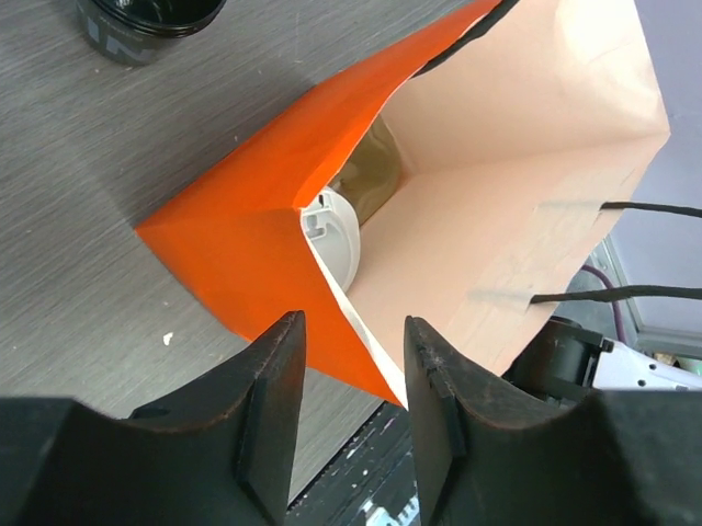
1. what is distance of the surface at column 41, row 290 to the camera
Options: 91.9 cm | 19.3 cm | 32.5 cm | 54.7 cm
32.5 cm
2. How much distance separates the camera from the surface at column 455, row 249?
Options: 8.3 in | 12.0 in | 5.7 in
12.0 in
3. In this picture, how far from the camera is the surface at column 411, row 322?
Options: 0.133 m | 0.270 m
0.133 m
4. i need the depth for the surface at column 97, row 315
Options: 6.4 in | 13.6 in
13.6 in
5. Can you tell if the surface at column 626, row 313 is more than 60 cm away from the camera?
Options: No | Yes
Yes
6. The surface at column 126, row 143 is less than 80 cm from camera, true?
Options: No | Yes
Yes
